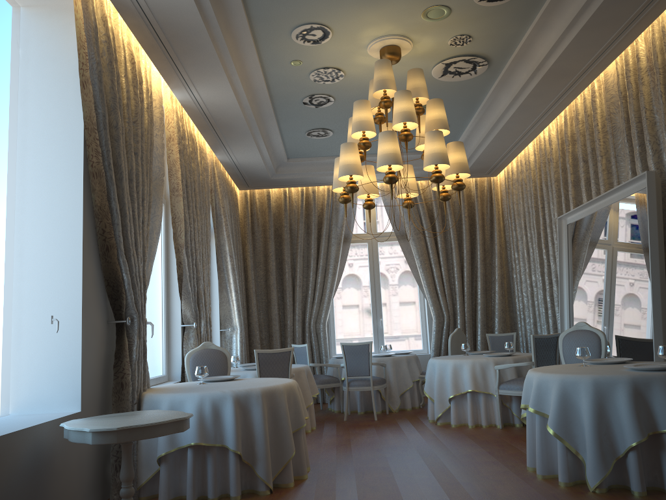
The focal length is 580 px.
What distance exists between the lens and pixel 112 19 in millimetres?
5359

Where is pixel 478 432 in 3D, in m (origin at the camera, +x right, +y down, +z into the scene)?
(1.71, 2.15, 6.80)

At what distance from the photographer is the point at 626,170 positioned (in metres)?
6.62

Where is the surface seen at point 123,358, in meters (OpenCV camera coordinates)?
(-1.76, 0.91, 4.83)

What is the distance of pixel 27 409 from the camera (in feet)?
14.2

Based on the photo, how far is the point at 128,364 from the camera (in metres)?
4.78

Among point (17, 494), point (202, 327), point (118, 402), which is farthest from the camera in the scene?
point (202, 327)

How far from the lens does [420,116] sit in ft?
21.0

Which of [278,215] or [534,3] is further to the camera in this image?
[278,215]

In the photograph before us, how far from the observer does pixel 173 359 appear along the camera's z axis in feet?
23.5

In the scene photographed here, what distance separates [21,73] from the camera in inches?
185

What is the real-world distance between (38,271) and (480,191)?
27.9 feet

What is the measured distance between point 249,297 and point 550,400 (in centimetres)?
693

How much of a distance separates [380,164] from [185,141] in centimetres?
302

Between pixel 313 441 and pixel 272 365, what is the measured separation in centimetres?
105

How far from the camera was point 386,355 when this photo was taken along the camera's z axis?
359 inches

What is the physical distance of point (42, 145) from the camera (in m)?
4.61

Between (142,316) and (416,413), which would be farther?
(416,413)

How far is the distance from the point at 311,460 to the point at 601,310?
364 centimetres

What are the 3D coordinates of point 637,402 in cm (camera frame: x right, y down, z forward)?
(220, 110, 417)

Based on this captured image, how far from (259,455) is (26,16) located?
4075 millimetres

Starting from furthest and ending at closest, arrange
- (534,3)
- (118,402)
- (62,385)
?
(534,3) → (118,402) → (62,385)
